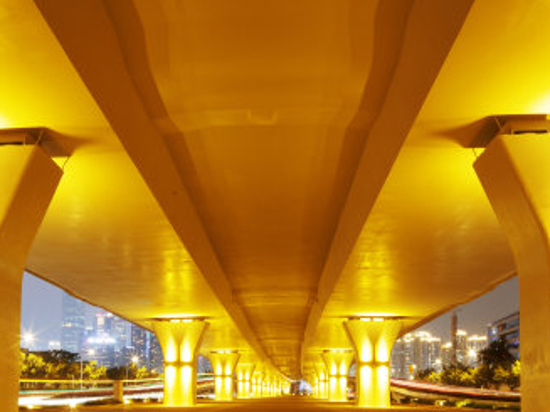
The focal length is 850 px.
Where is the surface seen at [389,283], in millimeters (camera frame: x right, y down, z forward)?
(5244, 3554, 39100)

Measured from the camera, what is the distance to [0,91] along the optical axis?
14927mm

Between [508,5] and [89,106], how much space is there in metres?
7.59

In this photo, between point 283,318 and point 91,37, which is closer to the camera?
point 91,37

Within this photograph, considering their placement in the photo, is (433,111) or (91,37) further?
(433,111)

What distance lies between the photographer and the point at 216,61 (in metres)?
14.6

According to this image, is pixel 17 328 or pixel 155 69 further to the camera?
pixel 17 328

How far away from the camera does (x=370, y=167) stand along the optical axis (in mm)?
19903

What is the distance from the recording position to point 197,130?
60.0ft

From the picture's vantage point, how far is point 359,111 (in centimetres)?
1723

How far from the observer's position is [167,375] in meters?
51.6

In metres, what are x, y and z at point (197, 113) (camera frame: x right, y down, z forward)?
(-1.55, -1.85, 16.98)

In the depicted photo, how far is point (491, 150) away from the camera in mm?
17271

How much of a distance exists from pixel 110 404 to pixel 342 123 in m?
36.5

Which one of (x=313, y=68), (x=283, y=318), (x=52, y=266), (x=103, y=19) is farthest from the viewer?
(x=283, y=318)

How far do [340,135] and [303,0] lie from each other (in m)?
6.74

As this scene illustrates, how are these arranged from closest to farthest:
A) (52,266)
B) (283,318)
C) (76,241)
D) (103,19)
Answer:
(103,19)
(76,241)
(52,266)
(283,318)

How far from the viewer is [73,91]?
14.6 metres

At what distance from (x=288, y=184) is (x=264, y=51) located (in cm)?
904

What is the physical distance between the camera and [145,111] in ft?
55.2

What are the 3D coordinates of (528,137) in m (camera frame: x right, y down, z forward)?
(5.01, -1.36, 16.91)

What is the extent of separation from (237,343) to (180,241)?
164ft

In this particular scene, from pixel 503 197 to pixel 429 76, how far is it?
5032 mm
